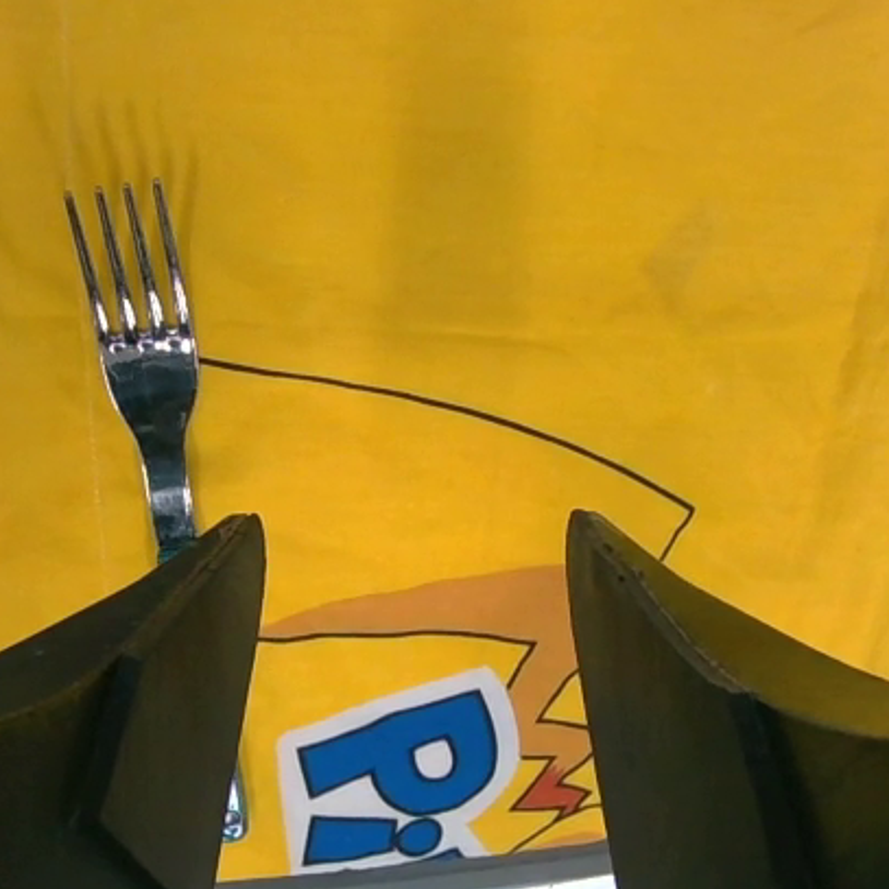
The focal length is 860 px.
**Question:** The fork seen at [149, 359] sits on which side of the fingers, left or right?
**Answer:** Left

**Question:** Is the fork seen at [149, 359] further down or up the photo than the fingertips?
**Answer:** Up

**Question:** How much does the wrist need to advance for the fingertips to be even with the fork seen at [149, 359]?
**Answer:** 2.9 inches

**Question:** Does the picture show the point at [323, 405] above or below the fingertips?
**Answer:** Above

